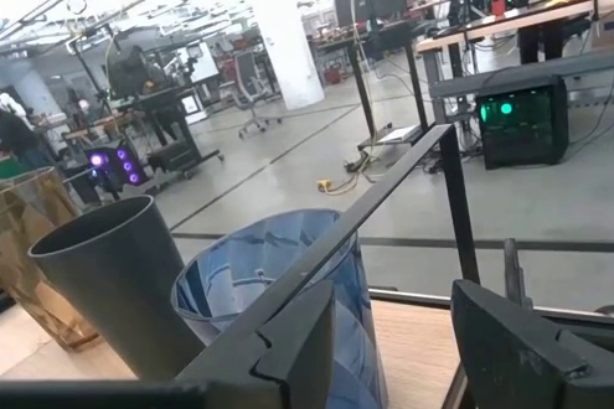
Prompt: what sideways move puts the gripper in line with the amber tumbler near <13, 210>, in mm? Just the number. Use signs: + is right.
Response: -298

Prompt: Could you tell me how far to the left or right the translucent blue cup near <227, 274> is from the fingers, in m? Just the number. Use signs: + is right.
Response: -0.079

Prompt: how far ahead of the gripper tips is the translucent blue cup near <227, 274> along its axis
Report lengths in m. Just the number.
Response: 0.097

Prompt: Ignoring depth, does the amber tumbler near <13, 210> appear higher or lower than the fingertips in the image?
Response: higher

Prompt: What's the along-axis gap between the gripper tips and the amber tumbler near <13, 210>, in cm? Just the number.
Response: 22.1

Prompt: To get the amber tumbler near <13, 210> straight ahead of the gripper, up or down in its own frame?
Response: down

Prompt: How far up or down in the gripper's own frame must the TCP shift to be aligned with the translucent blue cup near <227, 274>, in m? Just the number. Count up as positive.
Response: -0.045

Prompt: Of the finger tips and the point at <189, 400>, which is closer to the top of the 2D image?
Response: the finger tips

